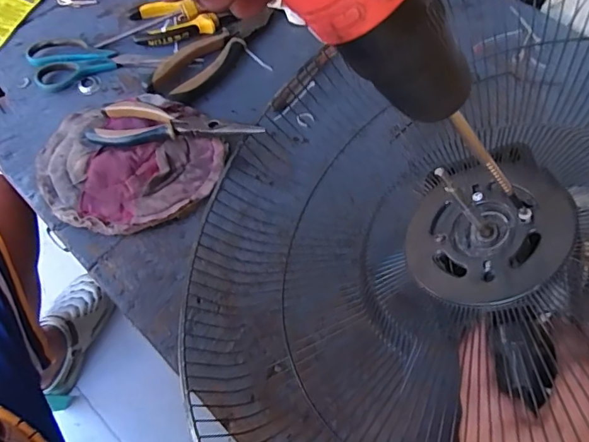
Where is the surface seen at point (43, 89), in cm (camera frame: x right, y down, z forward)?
(-29.4, -15.4, 54.4)

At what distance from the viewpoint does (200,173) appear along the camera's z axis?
0.49 m

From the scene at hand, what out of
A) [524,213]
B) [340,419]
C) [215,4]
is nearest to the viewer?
[215,4]

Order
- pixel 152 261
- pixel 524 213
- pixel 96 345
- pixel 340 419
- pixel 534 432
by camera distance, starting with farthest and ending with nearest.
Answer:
pixel 96 345, pixel 152 261, pixel 340 419, pixel 524 213, pixel 534 432

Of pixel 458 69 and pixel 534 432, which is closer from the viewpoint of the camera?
pixel 458 69

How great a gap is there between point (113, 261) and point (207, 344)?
0.410ft

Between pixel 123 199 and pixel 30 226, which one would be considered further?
pixel 30 226

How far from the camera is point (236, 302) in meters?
0.43

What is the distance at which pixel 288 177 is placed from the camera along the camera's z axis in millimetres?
485

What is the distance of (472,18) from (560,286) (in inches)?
18.95

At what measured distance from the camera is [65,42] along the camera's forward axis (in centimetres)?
57.5

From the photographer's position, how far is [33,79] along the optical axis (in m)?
0.55

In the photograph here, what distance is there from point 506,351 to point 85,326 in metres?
0.95

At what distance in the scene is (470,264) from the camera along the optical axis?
0.33 meters

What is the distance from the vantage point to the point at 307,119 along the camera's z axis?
534 millimetres

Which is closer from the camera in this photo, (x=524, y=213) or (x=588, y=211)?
(x=524, y=213)

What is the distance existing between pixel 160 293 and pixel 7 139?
0.26m

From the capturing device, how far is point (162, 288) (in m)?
0.44

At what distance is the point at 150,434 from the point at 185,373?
67.0 cm

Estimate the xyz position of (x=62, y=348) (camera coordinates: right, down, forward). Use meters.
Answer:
(-0.482, 0.264, 0.964)

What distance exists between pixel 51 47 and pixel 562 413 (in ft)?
2.08

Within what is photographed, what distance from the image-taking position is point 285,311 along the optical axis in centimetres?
40.9

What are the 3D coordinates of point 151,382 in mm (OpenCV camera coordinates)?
(-319, 360, 1031)
